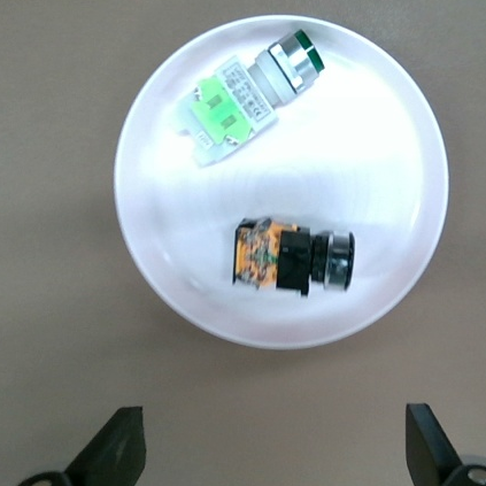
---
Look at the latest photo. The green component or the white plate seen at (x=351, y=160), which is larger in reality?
the white plate
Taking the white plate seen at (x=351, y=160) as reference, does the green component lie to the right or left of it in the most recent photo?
left
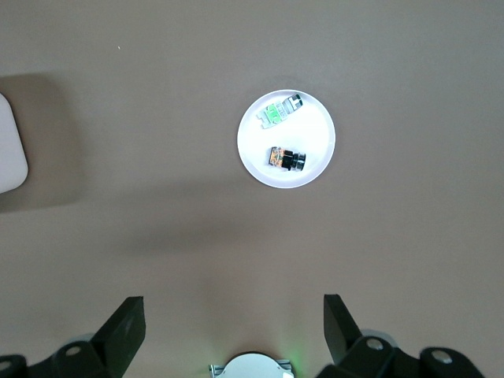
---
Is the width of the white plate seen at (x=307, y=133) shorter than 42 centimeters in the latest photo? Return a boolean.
true
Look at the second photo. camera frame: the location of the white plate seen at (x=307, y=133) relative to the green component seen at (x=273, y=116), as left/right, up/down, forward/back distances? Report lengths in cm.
right 6.7 centimeters, down 2.6 centimeters and forward 3.1 centimeters
